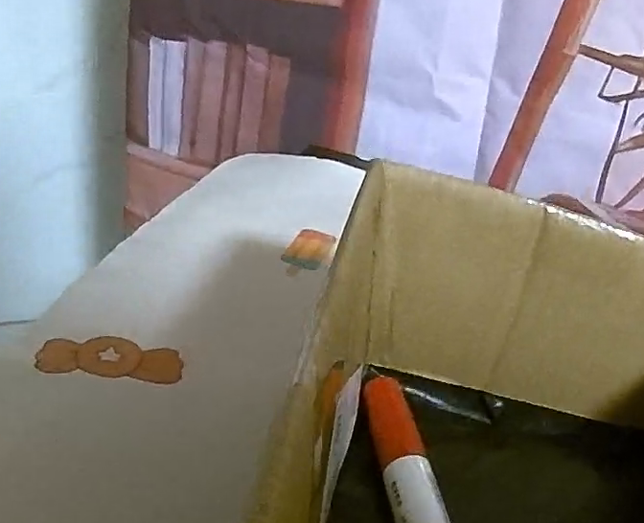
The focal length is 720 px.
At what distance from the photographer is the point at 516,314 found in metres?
0.251

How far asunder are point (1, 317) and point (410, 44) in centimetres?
85.1

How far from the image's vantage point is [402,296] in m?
0.254

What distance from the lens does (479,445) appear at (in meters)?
0.246

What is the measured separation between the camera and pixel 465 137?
0.513 m

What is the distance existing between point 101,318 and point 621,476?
22.4 centimetres

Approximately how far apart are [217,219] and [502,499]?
240 millimetres

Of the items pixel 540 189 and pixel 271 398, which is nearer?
pixel 271 398

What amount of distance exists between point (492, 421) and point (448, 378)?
2.4 centimetres

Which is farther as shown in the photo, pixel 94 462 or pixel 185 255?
pixel 185 255

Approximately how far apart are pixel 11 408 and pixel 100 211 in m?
0.842

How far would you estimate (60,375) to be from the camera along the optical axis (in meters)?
0.269

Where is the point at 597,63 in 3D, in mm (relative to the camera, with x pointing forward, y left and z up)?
(458, -189, 141)

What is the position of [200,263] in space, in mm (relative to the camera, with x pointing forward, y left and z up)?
(360, 61, -1)

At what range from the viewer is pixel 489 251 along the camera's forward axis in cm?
24.4

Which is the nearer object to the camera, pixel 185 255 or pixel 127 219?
pixel 185 255

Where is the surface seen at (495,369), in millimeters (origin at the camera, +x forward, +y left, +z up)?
(264, -66, -39)

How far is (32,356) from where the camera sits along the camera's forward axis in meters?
0.276

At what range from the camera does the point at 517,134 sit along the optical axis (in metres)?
0.501

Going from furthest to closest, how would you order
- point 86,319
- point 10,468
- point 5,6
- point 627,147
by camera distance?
point 5,6 → point 627,147 → point 86,319 → point 10,468

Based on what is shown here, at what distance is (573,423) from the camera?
0.848ft

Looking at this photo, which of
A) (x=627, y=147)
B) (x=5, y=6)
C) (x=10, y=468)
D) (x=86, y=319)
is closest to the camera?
(x=10, y=468)

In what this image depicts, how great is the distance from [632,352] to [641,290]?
2.4 cm
